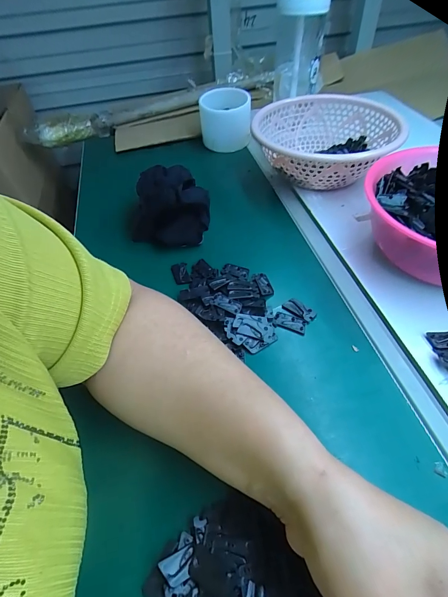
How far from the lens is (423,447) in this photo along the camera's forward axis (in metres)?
0.252

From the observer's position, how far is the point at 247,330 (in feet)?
1.048

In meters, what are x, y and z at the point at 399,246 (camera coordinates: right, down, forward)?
(0.174, -0.051, 0.323)

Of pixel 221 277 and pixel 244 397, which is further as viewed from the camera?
pixel 221 277

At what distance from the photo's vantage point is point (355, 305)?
34.4 centimetres

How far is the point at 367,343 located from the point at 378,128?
13.20 inches

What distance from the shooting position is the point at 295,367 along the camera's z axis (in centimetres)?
30.5

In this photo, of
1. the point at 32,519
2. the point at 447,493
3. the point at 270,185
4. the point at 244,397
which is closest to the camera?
the point at 32,519

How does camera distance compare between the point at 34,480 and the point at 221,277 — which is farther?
the point at 221,277

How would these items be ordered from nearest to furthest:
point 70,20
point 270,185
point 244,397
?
point 244,397 → point 270,185 → point 70,20

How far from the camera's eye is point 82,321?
0.212m

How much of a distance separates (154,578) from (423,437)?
220mm

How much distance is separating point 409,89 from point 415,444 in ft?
2.304

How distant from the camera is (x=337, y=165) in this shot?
0.397m

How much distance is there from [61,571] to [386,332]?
305 mm

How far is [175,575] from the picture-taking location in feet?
0.685

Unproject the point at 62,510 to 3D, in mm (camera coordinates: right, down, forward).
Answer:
(-88, 115, 176)

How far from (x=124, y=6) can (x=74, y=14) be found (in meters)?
0.105

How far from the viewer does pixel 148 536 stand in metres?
0.232

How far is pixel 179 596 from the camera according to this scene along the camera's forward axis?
0.206m

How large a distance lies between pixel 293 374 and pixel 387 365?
8.6 cm

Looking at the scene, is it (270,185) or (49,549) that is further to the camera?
(270,185)

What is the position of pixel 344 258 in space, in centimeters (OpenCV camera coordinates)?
(14.6, -4.8, 39.4)
